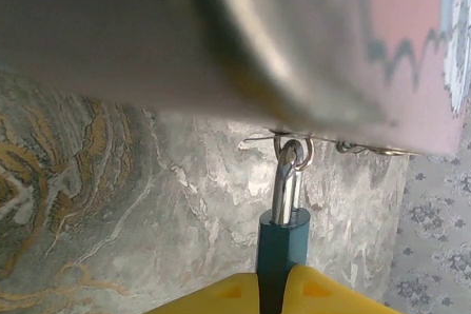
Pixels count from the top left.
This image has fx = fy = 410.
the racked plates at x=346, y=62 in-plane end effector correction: Racked plates not visible.
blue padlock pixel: x=282, y=247
